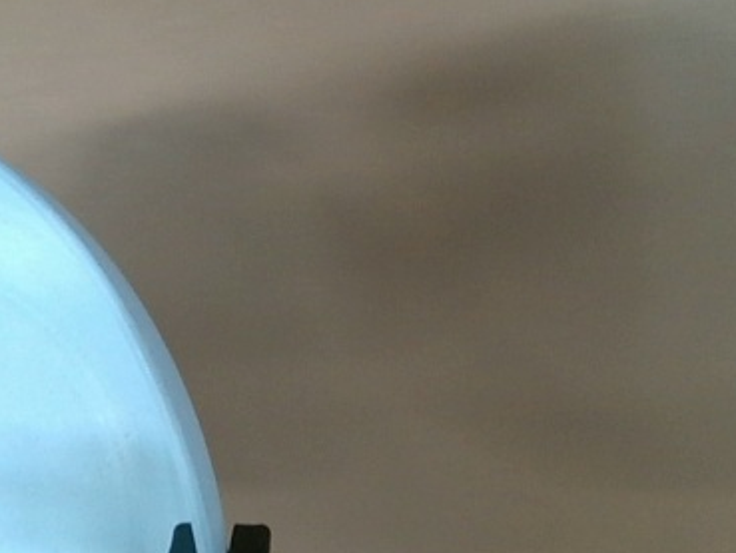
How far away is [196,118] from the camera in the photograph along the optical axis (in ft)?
1.22

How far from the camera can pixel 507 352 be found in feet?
1.20

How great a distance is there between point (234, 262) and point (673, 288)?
20.1 cm

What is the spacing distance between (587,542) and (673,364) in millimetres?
100

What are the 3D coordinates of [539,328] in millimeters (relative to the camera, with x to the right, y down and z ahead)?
(76, 23, 357)

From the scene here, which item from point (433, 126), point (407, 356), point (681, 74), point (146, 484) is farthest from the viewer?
point (407, 356)

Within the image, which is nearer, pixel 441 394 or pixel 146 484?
pixel 146 484

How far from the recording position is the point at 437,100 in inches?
13.38

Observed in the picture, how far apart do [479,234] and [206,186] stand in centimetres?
13.6

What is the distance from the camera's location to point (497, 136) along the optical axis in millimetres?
339

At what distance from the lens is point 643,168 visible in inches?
12.86

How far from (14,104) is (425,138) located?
0.742 feet

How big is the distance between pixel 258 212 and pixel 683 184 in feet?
0.61

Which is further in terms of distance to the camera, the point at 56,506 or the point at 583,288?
the point at 583,288

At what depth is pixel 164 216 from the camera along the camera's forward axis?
395mm

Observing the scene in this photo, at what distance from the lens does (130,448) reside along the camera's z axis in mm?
167

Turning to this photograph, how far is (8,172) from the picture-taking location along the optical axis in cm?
14.5

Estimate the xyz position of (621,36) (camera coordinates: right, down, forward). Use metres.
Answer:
(0.097, -0.093, 0.313)

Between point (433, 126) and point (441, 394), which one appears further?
point (441, 394)

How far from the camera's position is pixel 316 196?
36.8cm

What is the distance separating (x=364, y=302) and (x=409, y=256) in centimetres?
3.3

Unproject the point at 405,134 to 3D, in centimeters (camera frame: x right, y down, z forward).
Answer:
(1.6, -6.3, 34.8)

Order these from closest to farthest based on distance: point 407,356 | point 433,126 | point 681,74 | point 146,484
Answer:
point 146,484, point 681,74, point 433,126, point 407,356
